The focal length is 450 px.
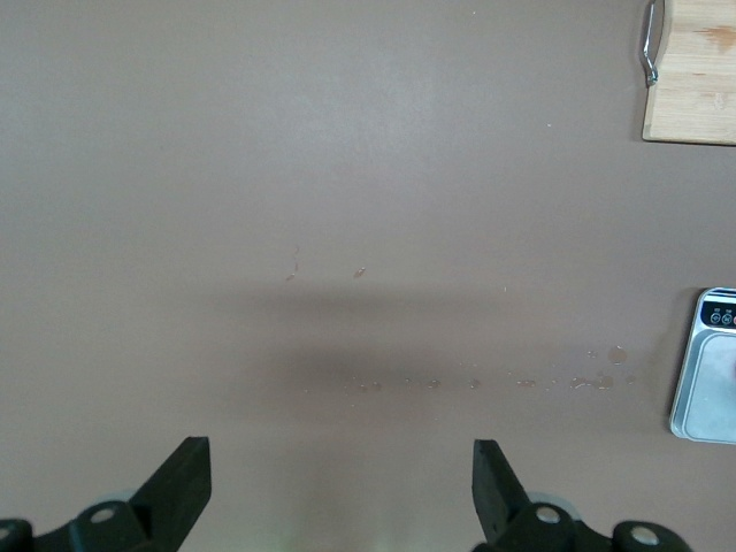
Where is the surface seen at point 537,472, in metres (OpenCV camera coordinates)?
(0.228, 0.263, 0.608)

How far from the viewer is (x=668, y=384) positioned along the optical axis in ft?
1.915

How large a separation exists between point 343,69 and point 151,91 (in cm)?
22.4

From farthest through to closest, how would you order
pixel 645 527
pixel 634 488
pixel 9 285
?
pixel 634 488, pixel 9 285, pixel 645 527

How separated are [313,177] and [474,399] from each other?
13.84 inches

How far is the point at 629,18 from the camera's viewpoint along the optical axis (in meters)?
0.498

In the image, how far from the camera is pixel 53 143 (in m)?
0.523

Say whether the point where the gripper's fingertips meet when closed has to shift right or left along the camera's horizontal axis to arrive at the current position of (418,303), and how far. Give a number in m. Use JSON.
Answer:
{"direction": "right", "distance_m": 0.069}

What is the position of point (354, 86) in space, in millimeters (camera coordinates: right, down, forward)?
(-19, -224, 512)

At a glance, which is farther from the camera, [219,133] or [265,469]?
[265,469]

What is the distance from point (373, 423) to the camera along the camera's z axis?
594 mm

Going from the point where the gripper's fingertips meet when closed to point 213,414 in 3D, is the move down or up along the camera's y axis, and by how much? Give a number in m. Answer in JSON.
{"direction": "down", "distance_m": 0.116}

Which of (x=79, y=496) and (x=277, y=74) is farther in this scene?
(x=79, y=496)

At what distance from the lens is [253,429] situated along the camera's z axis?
23.46 inches

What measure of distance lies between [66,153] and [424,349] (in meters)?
0.496

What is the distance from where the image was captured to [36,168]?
52.9 centimetres

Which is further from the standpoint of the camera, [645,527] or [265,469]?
[265,469]

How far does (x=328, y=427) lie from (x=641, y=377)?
1.373 feet

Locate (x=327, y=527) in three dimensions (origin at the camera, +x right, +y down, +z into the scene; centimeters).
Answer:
(-6.3, 34.8, 62.5)

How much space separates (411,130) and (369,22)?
12.7 cm

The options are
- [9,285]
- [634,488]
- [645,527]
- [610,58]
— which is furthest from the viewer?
[634,488]

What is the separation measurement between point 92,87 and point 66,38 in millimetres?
57

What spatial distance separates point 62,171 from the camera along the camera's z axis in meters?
0.529

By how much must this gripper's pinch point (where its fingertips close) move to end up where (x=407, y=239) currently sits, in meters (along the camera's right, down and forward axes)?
(0.054, -0.113, 0.382)

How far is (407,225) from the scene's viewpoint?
0.543m

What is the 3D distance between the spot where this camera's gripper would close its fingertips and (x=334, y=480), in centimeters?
49.6

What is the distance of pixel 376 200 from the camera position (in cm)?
53.7
